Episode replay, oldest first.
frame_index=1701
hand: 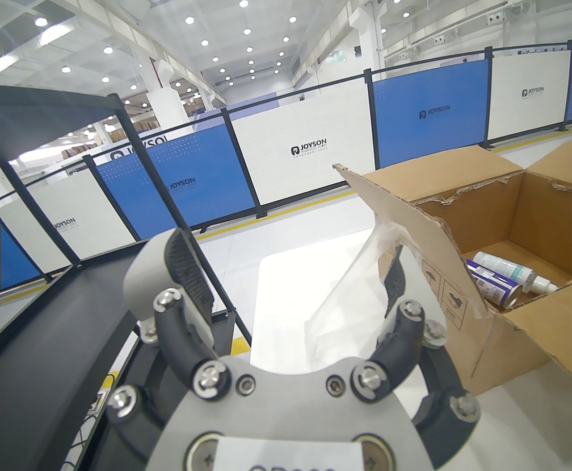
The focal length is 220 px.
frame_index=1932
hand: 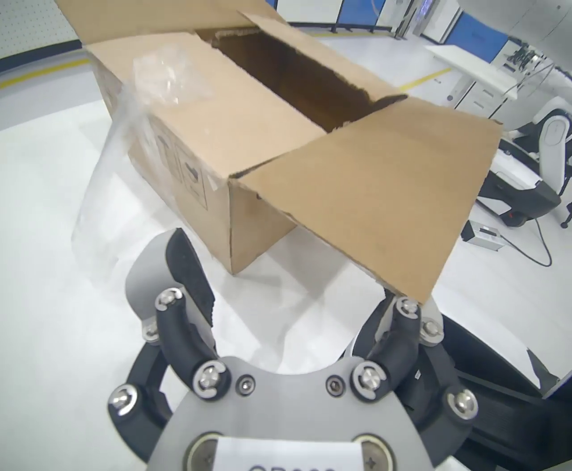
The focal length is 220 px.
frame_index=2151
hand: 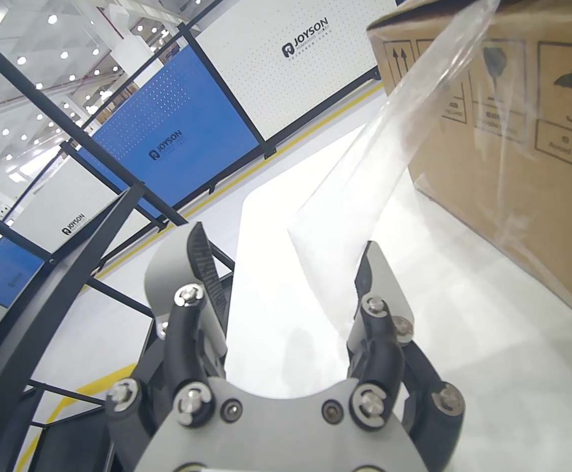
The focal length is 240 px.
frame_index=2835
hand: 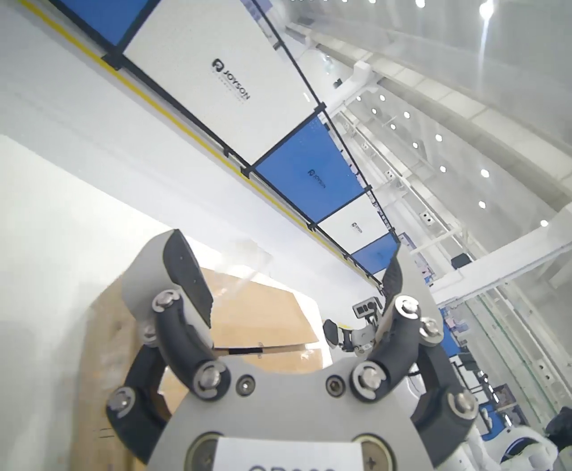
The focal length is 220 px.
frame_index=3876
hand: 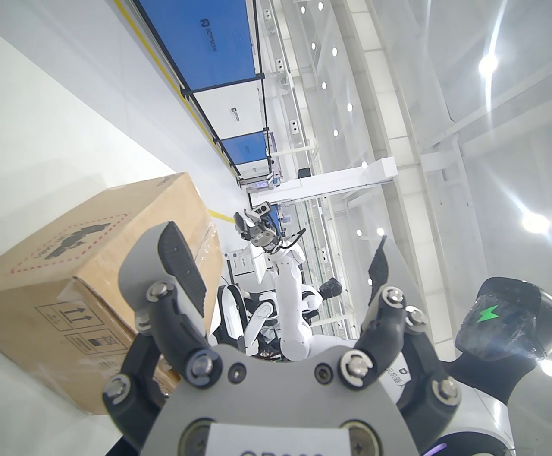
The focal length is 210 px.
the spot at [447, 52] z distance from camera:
387 cm.
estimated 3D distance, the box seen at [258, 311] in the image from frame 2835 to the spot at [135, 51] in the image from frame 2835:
231 cm.
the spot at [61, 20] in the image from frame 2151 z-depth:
292 cm.
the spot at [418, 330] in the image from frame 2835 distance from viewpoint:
7 cm.
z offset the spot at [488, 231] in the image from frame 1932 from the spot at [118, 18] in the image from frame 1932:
110 cm.
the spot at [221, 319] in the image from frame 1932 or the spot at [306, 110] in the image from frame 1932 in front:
The spot at [221, 319] in the image from frame 1932.
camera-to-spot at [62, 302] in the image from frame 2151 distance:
27 cm.
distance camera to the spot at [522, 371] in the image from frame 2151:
13 cm.
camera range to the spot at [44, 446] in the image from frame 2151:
108 cm.
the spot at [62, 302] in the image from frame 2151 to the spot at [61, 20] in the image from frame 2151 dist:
488 cm.
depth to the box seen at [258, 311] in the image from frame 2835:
34 cm.
